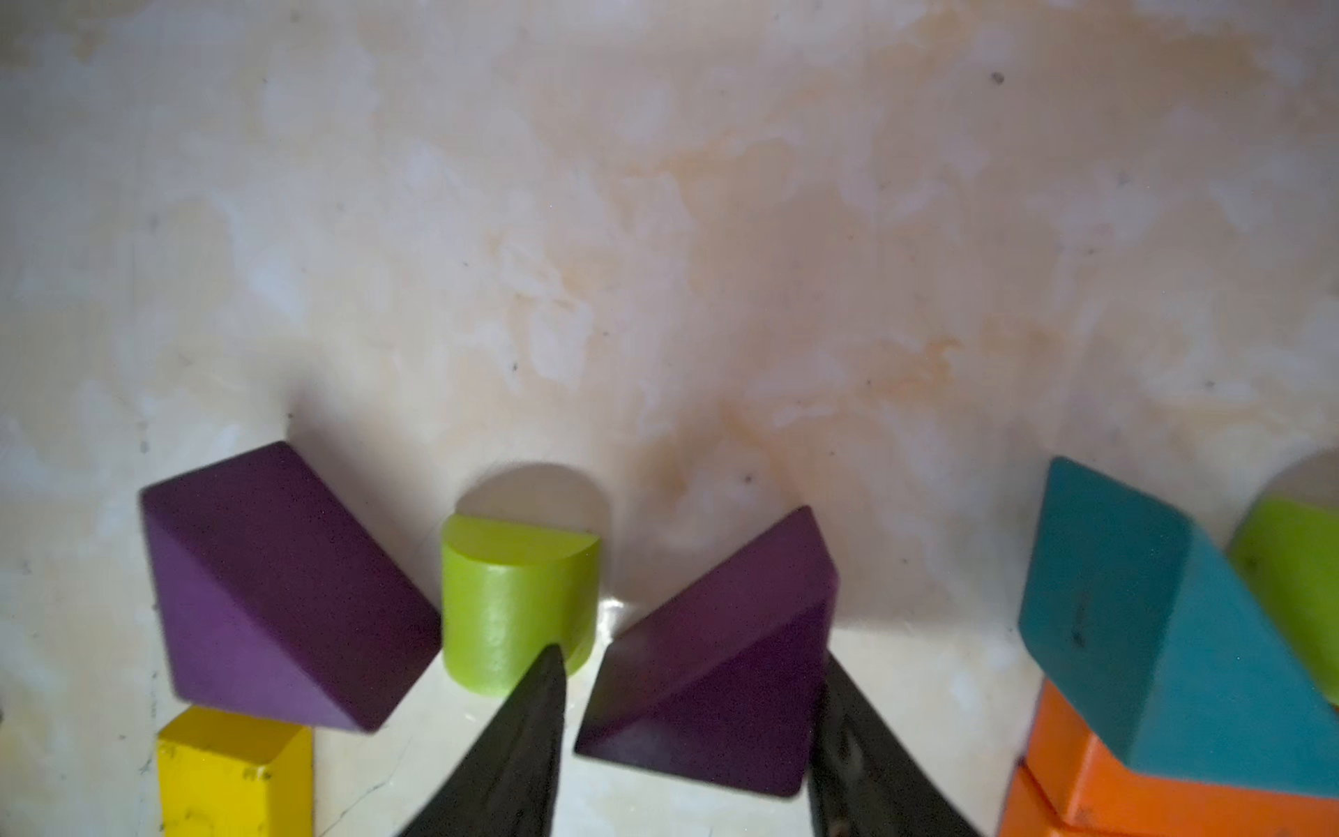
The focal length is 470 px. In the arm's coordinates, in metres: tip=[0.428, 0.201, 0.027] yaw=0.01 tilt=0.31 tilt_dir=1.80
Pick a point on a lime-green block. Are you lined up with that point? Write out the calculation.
Lime-green block: at (518, 573)
Where the gripper would land: (672, 682)
Offset right in the image ≈ -0.031 m
Offset up in the image ≈ 0.021 m
Image right, in the arm's axes = (cos(yaw), sin(yaw)) = (cos(0.01), sin(0.01)) = (1.000, 0.010)
Image up, in the arm's axes = (-sin(yaw), cos(yaw)) = (-0.010, 1.000)
Move = offset right * image right + offset up * image up = -0.031 * (1.000, 0.010) + 0.021 * (-0.010, 1.000) = (-0.031, 0.021) m
Goal = tip + move = (0.428, 0.201) + (-0.031, 0.021) = (0.397, 0.222) m
Distance to move = sqrt((-0.031)^2 + 0.021^2) = 0.037 m
Lined up (within 0.02 m)? 0.037 >= 0.02, so no
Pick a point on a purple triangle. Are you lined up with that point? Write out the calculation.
Purple triangle: at (708, 684)
Where the gripper would land: (672, 682)
Offset right in the image ≈ 0.007 m
Offset up in the image ≈ 0.011 m
Image right, in the arm's axes = (cos(yaw), sin(yaw)) = (cos(0.01), sin(0.01)) = (1.000, 0.010)
Image up, in the arm's axes = (-sin(yaw), cos(yaw)) = (-0.010, 1.000)
Move = offset right * image right + offset up * image up = 0.007 * (1.000, 0.010) + 0.011 * (-0.010, 1.000) = (0.007, 0.011) m
Goal = tip + move = (0.428, 0.201) + (0.007, 0.011) = (0.435, 0.212) m
Distance to move = sqrt(0.007^2 + 0.011^2) = 0.013 m
Lined up (within 0.02 m)? 0.013 < 0.02, so yes
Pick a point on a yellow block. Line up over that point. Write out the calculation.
Yellow block: at (234, 762)
Where the gripper would land: (672, 682)
Offset right in the image ≈ -0.107 m
Offset up in the image ≈ -0.031 m
Image right, in the arm's axes = (cos(yaw), sin(yaw)) = (cos(0.01), sin(0.01)) = (1.000, 0.010)
Image up, in the arm's axes = (-sin(yaw), cos(yaw)) = (-0.010, 1.000)
Move = offset right * image right + offset up * image up = -0.107 * (1.000, 0.010) + (-0.031) * (-0.010, 1.000) = (-0.107, -0.032) m
Goal = tip + move = (0.428, 0.201) + (-0.107, -0.032) = (0.321, 0.169) m
Distance to move = sqrt((-0.107)^2 + (-0.032)^2) = 0.112 m
Lined up before the move (within 0.02 m)? 0.112 >= 0.02, so no
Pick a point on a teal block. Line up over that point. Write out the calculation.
Teal block: at (1151, 637)
Where the gripper would land: (672, 682)
Offset right in the image ≈ 0.076 m
Offset up in the image ≈ 0.021 m
Image right, in the arm's axes = (cos(yaw), sin(yaw)) = (cos(0.01), sin(0.01)) = (1.000, 0.010)
Image up, in the arm's axes = (-sin(yaw), cos(yaw)) = (-0.010, 1.000)
Move = offset right * image right + offset up * image up = 0.076 * (1.000, 0.010) + 0.021 * (-0.010, 1.000) = (0.076, 0.022) m
Goal = tip + move = (0.428, 0.201) + (0.076, 0.022) = (0.504, 0.223) m
Distance to move = sqrt(0.076^2 + 0.022^2) = 0.079 m
Lined up before the move (within 0.02 m)? 0.079 >= 0.02, so no
